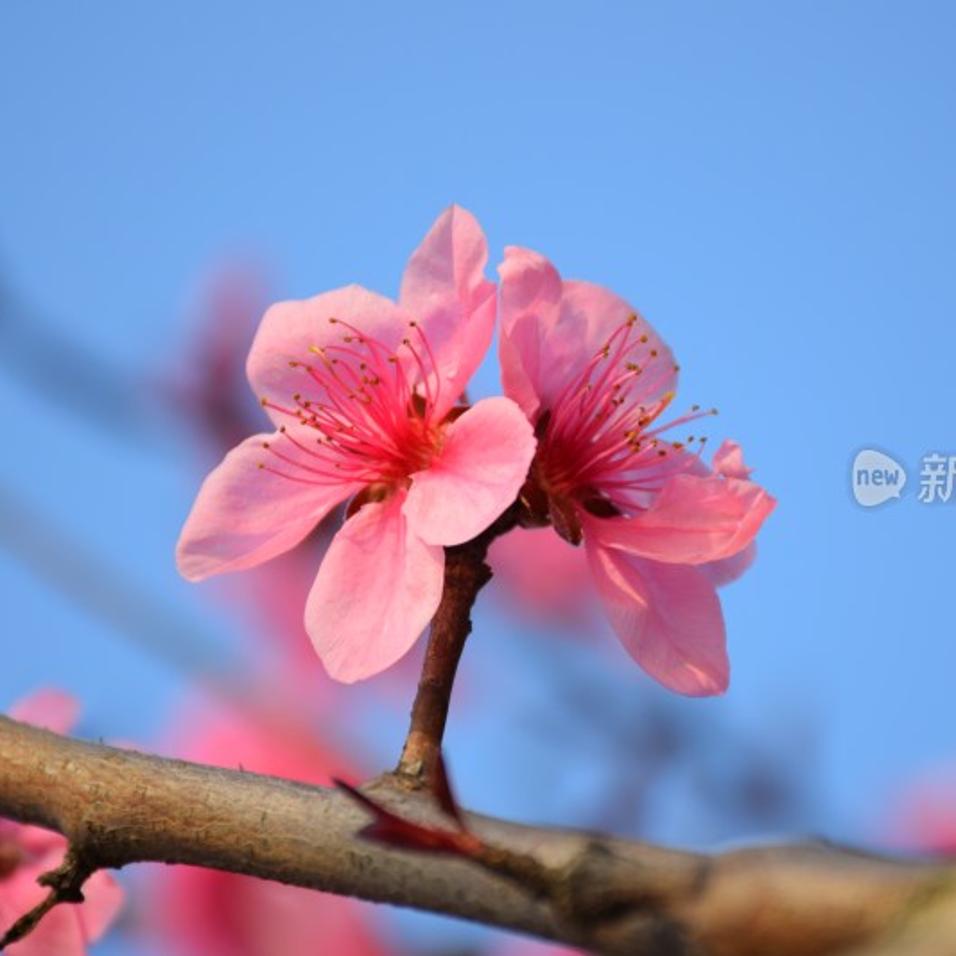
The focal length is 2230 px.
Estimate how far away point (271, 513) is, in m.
0.181
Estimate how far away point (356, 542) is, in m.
0.174
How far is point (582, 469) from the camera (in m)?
0.181
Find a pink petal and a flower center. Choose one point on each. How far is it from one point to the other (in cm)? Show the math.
Pink petal: pixel (452, 298), depth ≈ 17.7 cm
Flower center: pixel (614, 427), depth ≈ 18.3 cm
Gap across the image ≈ 1.6 cm
Depth gap = 18.3 - 17.7 = 0.6 cm
Total distance = √(gap across the image² + depth gap²) = √(1.6² + 0.6²) = 1.7 cm
